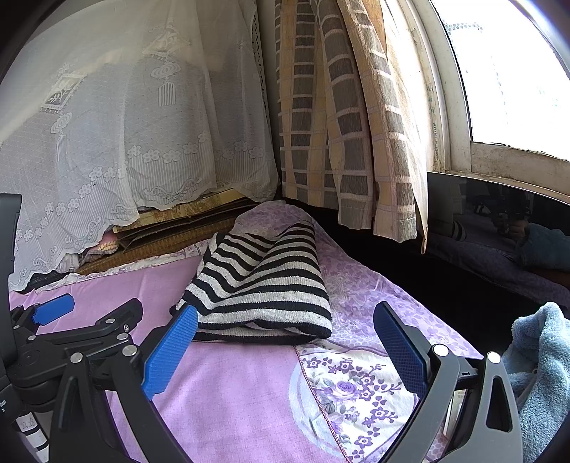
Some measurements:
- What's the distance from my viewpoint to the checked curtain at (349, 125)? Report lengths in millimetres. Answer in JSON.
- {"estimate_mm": 255}
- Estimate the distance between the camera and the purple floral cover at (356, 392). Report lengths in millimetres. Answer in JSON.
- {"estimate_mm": 166}
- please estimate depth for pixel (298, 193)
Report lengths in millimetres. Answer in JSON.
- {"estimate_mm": 498}
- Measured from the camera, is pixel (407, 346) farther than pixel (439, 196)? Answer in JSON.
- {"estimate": false}
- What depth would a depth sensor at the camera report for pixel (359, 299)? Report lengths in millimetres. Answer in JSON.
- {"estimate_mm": 279}
